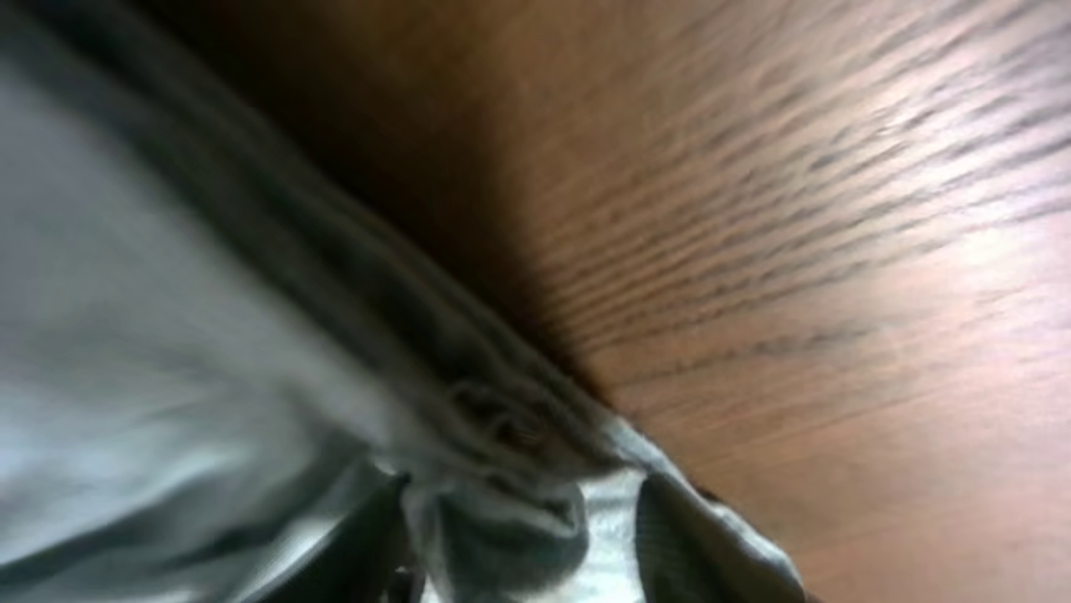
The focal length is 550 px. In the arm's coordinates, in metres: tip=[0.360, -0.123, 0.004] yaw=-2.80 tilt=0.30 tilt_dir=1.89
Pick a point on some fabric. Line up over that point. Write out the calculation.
Fabric: pixel (292, 429)
Where the gripper would land: (529, 490)
Offset right in the image ≈ -0.040 m
Offset up in the image ≈ 0.012 m
Image right, in the arm's axes = (cos(yaw), sin(yaw)) = (cos(-2.80), sin(-2.80)) = (-0.942, -0.335)
Image up, in the arm's axes = (-sin(yaw), cos(yaw)) = (0.335, -0.942)
Move = offset right × image right + offset up × image up = -0.040 × (-0.942, -0.335) + 0.012 × (0.335, -0.942) = (0.042, 0.002) m
Goal = tip + move = (0.360, -0.123) + (0.042, 0.002) = (0.402, -0.121) m
Distance to move = √(0.042² + 0.002²) = 0.042 m
Lined up to begin with (within 0.02 m)? 0.042 ≥ 0.02, so no
